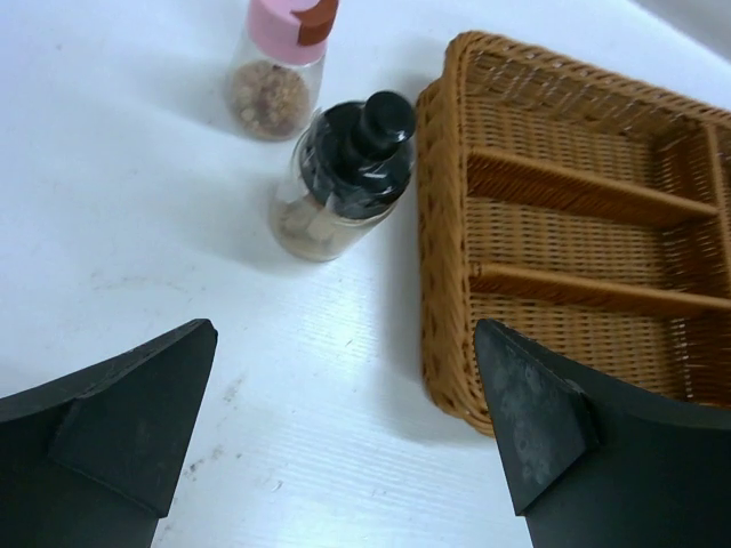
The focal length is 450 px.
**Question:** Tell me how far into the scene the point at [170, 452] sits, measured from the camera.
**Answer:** Estimated at 11.7 centimetres.

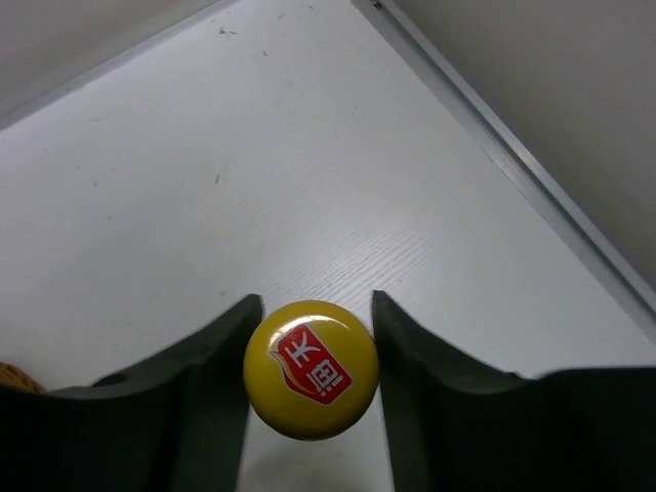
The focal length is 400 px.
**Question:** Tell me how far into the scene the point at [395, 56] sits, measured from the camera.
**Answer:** Estimated at 34.6 centimetres.

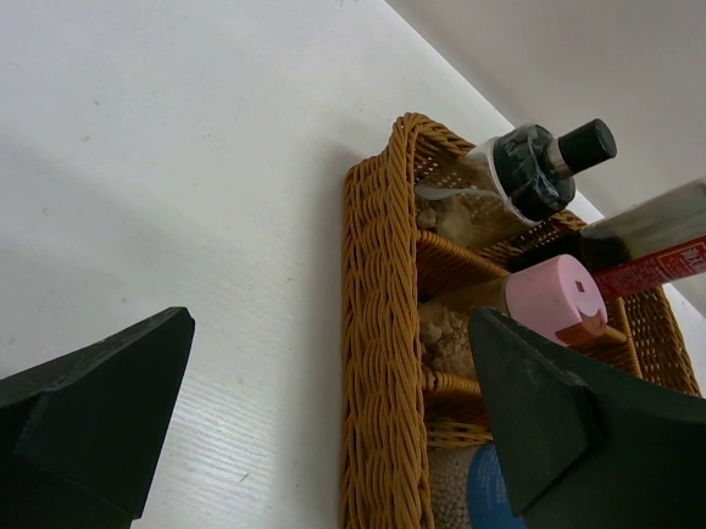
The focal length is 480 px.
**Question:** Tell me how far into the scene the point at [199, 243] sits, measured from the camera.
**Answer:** Estimated at 25.4 centimetres.

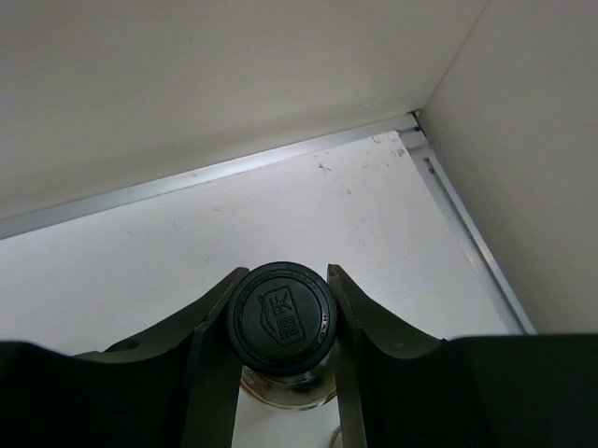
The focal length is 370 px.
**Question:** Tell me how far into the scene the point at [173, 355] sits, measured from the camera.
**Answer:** Estimated at 6.6 centimetres.

